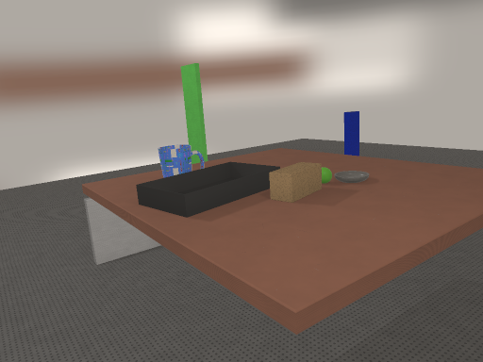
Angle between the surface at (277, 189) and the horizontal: 90 deg
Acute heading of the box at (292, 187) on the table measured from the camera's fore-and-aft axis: 41 deg
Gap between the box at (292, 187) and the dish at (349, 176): 65mm
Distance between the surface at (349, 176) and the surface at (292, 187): 253mm
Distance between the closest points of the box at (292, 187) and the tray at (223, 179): 55mm
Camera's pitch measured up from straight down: 77 deg
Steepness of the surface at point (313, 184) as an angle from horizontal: 90 deg
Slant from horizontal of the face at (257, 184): 90 deg
